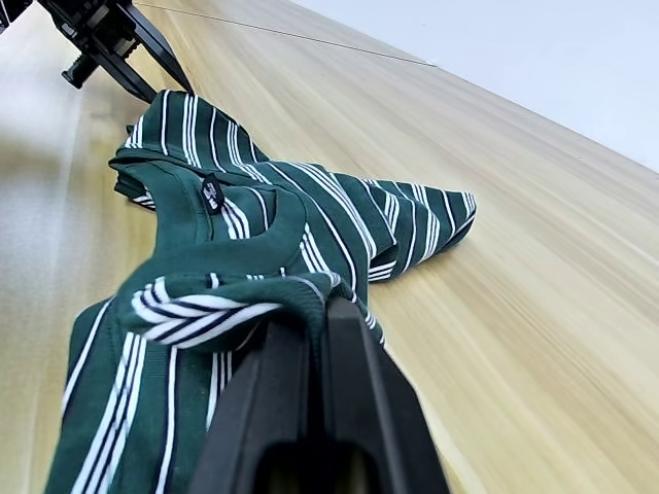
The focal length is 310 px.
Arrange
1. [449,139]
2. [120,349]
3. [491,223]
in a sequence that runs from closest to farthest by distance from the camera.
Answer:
[120,349] → [491,223] → [449,139]

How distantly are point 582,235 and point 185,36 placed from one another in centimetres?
64.5

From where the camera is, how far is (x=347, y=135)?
0.367 m

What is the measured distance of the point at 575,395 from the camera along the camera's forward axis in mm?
170

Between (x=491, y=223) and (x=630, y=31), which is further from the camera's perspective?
(x=630, y=31)

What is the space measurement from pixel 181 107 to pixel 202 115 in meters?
0.014

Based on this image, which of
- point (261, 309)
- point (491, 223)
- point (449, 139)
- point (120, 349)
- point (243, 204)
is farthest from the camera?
point (449, 139)

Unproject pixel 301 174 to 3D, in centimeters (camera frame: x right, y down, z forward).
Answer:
(-1.8, -6.0, 20.7)

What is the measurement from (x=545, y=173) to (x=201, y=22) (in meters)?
0.681

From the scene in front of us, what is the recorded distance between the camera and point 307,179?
20.2cm

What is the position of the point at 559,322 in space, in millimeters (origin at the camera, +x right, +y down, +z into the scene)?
(155, 39, 210)

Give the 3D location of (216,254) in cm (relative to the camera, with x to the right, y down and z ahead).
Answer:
(-4.9, -0.5, 13.9)

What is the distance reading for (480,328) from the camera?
0.193 m

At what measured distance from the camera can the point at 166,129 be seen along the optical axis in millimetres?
222

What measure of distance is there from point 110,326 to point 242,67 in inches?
18.57

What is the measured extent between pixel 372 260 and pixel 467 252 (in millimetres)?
105

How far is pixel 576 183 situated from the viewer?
405mm

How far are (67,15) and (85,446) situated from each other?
303 mm

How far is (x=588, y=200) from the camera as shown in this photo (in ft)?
1.220

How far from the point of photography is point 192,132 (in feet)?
0.754

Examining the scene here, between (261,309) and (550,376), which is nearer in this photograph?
(261,309)

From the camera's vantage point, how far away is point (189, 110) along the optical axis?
0.231 meters

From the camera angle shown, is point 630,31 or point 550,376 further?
point 630,31
